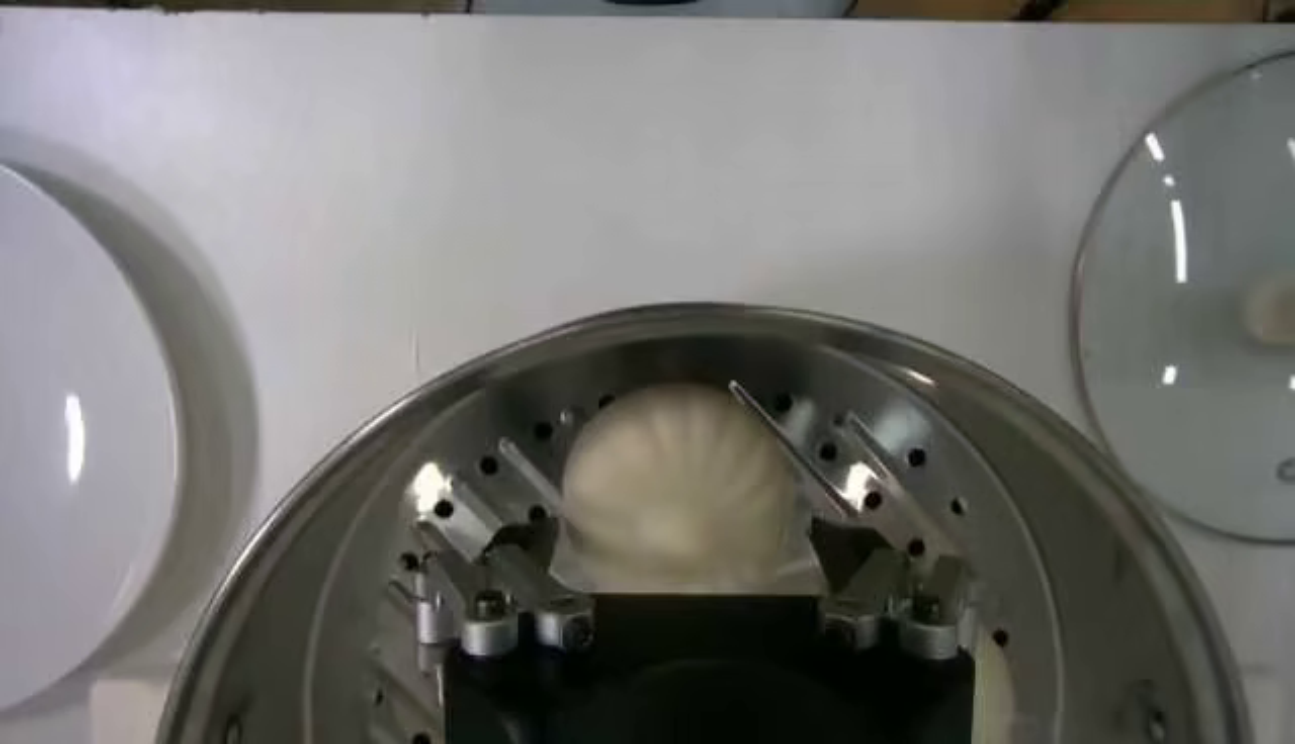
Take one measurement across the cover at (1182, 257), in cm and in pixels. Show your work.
True size ≈ 24.8 cm
Endpoints: (1182, 98), (1182, 518)
Size in pixels = 518 − 98 = 420 px
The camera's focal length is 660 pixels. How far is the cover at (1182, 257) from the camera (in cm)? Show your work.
Depth = focal length × true size / size in pixels = 660 × 24.8 / 420 = 39.0 cm
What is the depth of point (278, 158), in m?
0.362
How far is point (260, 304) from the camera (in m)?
0.369
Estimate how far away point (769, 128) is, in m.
0.374
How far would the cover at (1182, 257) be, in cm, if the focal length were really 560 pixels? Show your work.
Depth = focal length × true size / size in pixels = 560 × 24.8 / 420 = 33.1 cm
